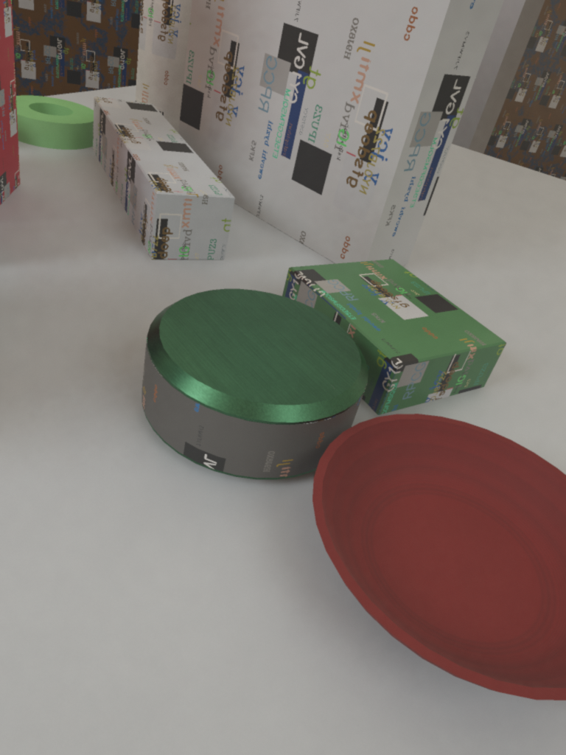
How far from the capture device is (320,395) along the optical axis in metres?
0.201

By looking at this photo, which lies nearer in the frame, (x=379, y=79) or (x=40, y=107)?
(x=379, y=79)

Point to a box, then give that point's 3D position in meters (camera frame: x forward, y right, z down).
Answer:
[161,182], at (0.321, -0.066, -0.106)

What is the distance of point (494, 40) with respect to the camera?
162.8 cm

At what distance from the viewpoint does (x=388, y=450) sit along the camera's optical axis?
0.220 m

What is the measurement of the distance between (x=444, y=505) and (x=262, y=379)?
82 mm

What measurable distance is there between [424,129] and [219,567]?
26.5 cm

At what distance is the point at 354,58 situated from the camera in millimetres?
327

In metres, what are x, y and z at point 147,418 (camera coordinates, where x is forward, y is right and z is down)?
(0.219, -0.051, 0.015)

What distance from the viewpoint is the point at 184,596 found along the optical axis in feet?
0.555

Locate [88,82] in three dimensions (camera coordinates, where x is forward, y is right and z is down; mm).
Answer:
(2283, -756, -1142)

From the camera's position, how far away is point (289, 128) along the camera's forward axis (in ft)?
1.223

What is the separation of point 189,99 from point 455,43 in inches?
7.96

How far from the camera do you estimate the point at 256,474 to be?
0.672 ft

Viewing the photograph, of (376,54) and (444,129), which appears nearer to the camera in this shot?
(376,54)

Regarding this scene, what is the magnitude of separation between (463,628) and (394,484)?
0.056 metres

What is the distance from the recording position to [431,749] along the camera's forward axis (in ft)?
0.491

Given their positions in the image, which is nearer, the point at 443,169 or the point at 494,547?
the point at 494,547
